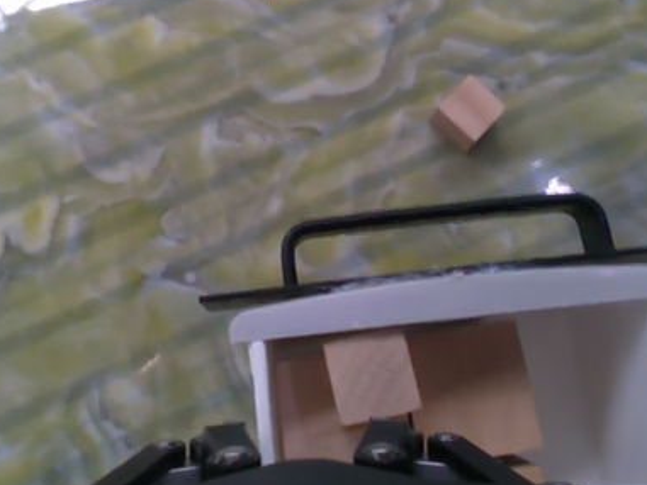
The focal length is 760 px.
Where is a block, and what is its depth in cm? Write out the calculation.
Pixel: (471, 111)
Edges: (446, 136), (488, 91)
Span in the image = sqrt((488 - 446)^2 + (136 - 91)^2) = 62 px
Real span: about 3.6 cm
Depth = focal length * real span / span in the image = 760 * 3.6 / 62 = 44.1 cm
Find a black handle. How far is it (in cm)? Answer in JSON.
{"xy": [576, 204], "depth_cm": 34.3}
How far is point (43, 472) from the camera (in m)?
0.45
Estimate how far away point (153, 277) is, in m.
0.46
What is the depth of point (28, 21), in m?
0.49
